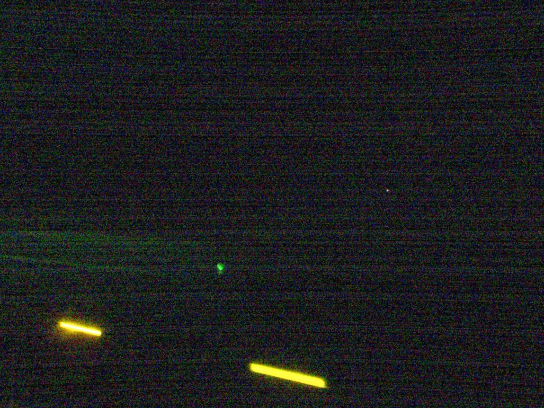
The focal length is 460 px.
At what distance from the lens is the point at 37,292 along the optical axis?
3.59 meters

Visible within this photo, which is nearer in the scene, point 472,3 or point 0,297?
point 472,3

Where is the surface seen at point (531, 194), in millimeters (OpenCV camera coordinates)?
(1018, -38, 1816)

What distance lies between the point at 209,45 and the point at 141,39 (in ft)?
1.91

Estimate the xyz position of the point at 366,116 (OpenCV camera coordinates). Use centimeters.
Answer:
(46, -41, 225)

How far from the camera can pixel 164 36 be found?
2822 mm

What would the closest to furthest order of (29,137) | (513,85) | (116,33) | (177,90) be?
1. (513,85)
2. (177,90)
3. (116,33)
4. (29,137)

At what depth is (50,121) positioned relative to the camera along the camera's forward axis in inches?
140

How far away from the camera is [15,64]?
12.2ft

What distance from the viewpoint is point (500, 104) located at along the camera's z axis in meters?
1.81

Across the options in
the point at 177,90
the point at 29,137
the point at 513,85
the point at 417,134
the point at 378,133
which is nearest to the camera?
the point at 513,85

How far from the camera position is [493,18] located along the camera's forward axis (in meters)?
2.00

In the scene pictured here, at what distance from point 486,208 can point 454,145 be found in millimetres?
287

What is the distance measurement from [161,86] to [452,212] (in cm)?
193

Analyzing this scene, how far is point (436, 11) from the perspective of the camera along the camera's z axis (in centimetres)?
196

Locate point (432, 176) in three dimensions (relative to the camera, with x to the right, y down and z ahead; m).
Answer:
(0.70, -0.12, 2.03)

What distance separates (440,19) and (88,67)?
7.71 ft

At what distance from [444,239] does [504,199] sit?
292 mm

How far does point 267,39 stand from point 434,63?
893 millimetres

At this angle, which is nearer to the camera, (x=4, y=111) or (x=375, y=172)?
(x=375, y=172)

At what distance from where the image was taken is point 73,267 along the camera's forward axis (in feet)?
11.0

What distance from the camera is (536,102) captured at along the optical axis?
6.06ft

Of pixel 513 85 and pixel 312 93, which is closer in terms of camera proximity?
pixel 513 85
